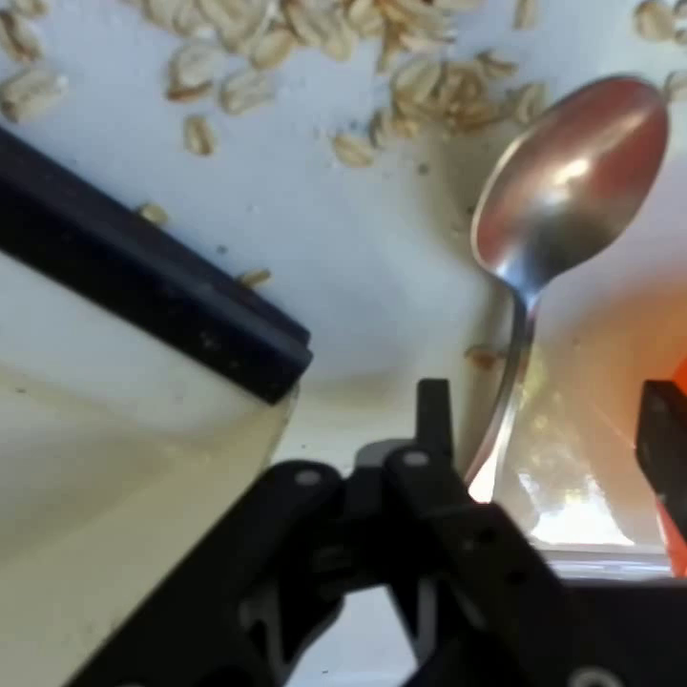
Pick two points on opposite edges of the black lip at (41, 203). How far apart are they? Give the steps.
True size ≈ 1.8 cm
Edges: (8, 254), (64, 168)
Apparent size = √((64 - 8)² + (254 - 168)²) = 103 px
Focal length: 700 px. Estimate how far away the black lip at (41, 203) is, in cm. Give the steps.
Depth = focal length × true size / apparent size = 700 × 1.8 / 103 = 12.2 cm
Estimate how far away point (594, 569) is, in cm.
25.3
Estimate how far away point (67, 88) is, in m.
0.115
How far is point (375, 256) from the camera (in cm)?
14.8
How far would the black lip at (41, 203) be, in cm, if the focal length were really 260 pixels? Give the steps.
Depth = focal length × true size / apparent size = 260 × 1.8 / 103 = 4.5 cm
